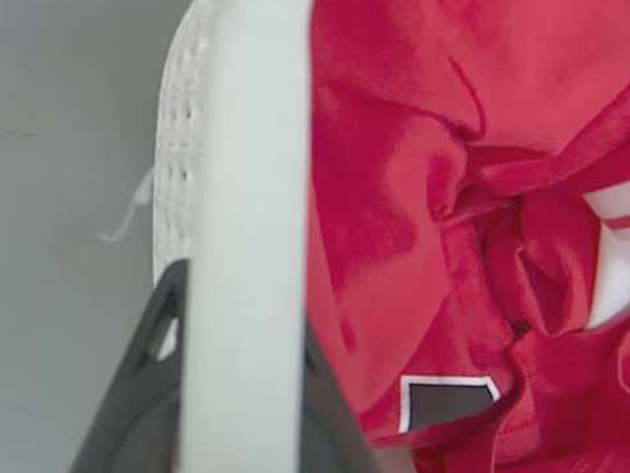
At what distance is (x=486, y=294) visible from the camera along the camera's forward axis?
0.210m

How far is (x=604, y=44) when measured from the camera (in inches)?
6.38

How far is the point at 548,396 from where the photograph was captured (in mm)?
219

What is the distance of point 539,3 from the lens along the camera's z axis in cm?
14.7

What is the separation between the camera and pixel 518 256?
20.7 cm

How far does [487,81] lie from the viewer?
0.474 feet

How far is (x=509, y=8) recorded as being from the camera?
0.470 feet

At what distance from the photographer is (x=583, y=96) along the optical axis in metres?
0.163

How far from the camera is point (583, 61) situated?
159mm
